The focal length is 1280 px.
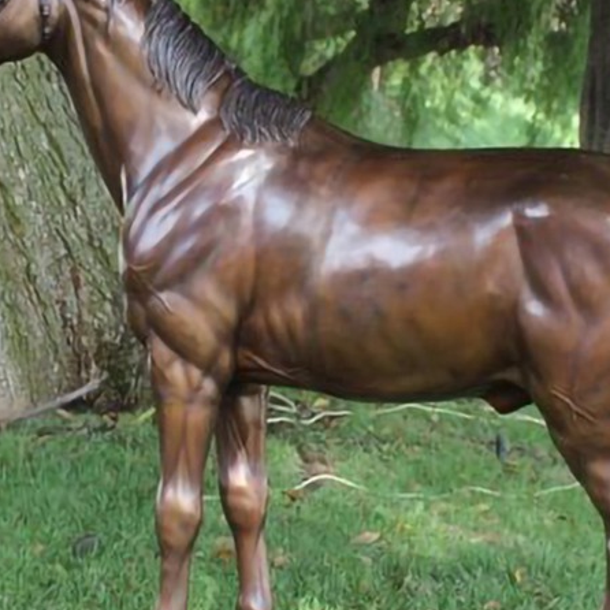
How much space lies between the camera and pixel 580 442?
2.83 m

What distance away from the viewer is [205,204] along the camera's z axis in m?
3.06

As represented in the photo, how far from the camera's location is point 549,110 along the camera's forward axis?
1074 centimetres

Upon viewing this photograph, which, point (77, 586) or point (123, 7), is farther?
point (77, 586)

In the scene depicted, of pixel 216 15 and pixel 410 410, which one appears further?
pixel 216 15

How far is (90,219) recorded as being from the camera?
6007 mm

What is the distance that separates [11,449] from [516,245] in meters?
3.27

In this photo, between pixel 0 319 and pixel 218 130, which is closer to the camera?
pixel 218 130

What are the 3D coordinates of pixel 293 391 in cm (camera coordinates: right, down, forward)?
(-6, 44, 650)

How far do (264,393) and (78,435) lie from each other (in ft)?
8.29

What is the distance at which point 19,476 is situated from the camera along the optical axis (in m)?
5.22

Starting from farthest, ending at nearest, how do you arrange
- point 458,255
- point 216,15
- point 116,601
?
point 216,15, point 116,601, point 458,255

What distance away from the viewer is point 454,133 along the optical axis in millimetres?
11888

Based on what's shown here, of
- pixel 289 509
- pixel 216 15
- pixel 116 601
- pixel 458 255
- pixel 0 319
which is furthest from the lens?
pixel 216 15

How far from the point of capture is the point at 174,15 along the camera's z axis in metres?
3.14

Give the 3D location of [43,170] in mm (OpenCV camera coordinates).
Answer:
(-1215, -625, 5869)

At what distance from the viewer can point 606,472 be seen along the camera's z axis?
9.31 feet

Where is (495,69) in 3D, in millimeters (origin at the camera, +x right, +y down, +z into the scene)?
(1628, -2016, 10917)

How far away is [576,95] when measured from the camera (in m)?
10.6

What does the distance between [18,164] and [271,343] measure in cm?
309

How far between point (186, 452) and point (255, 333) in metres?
0.34

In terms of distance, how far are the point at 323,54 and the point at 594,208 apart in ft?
27.1

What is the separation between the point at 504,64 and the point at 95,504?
6.74 metres
